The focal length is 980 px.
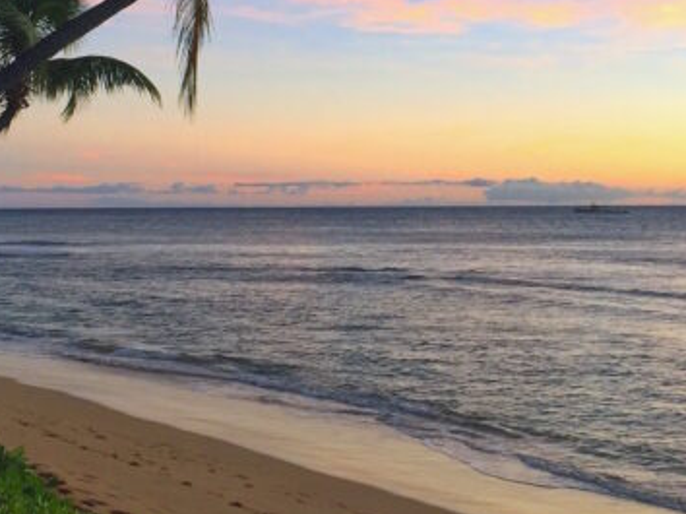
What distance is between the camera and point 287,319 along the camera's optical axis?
31.4 m

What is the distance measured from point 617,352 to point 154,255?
52.3 meters

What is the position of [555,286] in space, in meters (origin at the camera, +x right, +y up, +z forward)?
(9.68, -1.28, 44.57)

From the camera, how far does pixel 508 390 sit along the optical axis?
19.3 meters

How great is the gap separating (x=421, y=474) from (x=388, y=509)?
225cm

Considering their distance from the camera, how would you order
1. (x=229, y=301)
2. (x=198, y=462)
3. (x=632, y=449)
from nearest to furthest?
(x=198, y=462)
(x=632, y=449)
(x=229, y=301)

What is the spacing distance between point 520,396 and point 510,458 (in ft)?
15.2

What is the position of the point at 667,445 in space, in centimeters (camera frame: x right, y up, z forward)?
(490, -281, 1493)

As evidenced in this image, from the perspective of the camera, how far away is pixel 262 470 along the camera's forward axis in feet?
40.3

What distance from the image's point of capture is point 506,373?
21303 millimetres

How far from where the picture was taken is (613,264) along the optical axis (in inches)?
2370

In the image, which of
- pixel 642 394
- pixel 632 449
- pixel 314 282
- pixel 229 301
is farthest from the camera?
pixel 314 282

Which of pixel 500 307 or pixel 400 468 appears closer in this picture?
pixel 400 468

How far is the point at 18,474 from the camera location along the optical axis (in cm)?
632

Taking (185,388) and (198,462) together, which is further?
(185,388)

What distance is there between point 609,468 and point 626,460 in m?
0.56

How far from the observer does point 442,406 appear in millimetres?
18061

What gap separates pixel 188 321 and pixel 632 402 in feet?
53.4

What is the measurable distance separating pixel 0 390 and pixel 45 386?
1304 mm

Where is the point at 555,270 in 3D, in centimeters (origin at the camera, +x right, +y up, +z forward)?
(1200, -72, 5517)

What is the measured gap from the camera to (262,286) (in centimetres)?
4398

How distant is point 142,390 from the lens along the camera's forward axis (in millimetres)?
18719

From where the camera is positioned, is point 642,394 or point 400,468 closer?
point 400,468
